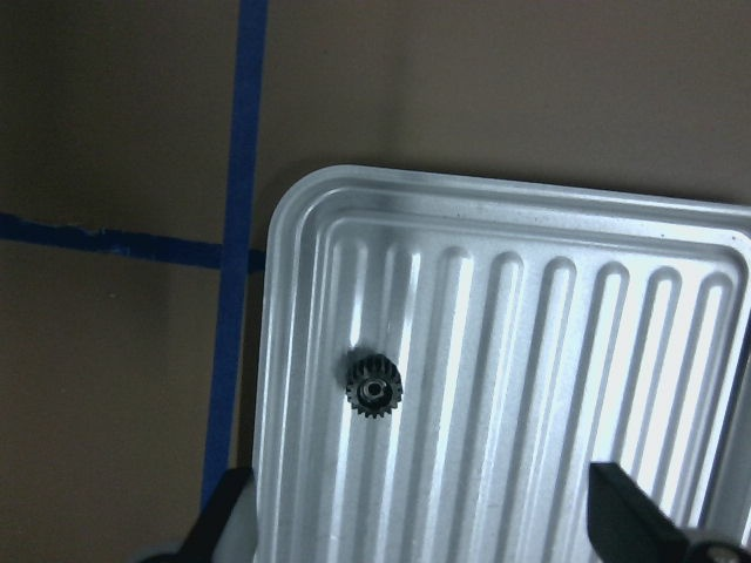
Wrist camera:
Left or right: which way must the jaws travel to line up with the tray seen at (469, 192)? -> It's right for the tray seen at (469, 192).
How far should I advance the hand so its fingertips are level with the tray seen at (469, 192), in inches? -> Roughly 2.0 in.
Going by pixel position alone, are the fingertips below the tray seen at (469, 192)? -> Yes.
